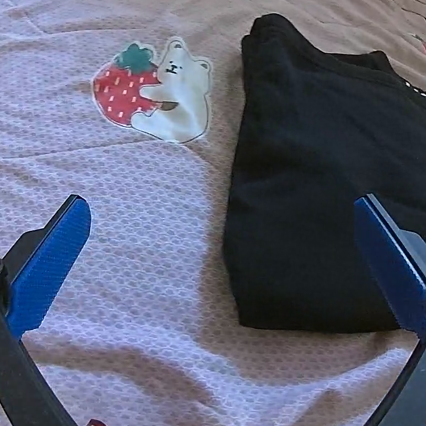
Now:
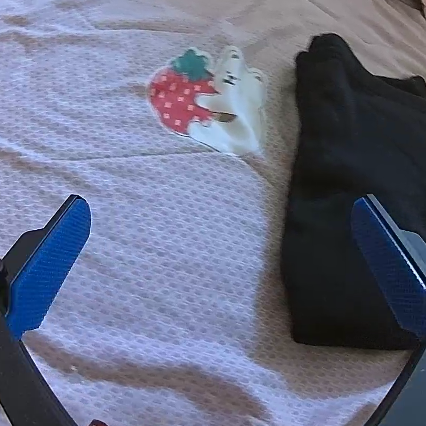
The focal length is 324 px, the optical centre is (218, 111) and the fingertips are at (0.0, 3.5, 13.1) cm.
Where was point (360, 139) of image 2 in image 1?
[308, 116]
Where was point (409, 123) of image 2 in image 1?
[367, 98]
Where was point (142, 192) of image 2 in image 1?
[86, 182]
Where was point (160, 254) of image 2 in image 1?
[101, 240]
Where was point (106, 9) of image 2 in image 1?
[55, 13]
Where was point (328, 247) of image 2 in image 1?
[273, 228]
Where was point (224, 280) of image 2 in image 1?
[166, 264]
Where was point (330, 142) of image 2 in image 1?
[274, 122]
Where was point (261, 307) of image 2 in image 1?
[206, 290]
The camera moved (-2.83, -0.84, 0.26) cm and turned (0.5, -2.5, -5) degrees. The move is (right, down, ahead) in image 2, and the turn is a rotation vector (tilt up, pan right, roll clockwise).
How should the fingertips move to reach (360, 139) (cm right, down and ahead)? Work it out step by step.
Same point in image 1: (308, 116)
Lens distortion: too large to triangulate
Depth by eye ≈ 20.2 cm
Right of the camera ≈ 9.5 cm
Down from the camera ≈ 1.8 cm
From the fingertips = (right, down, depth) - fingertips = (9.5, 1.8, 20.2) - (0.0, 3.5, 13.1) = (9.5, -1.7, 7.1) cm
Is that point where the fingertips would close? no
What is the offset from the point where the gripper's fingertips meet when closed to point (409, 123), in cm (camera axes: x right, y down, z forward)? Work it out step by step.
Same point in image 1: (367, 98)
Lens distortion: too large to triangulate
Depth by eye ≈ 21.9 cm
Right of the camera ≈ 14.8 cm
Down from the camera ≈ 0.9 cm
From the fingertips = (right, down, depth) - fingertips = (14.8, 0.9, 21.9) - (0.0, 3.5, 13.1) = (14.8, -2.6, 8.8) cm
Is that point where the fingertips would close? no
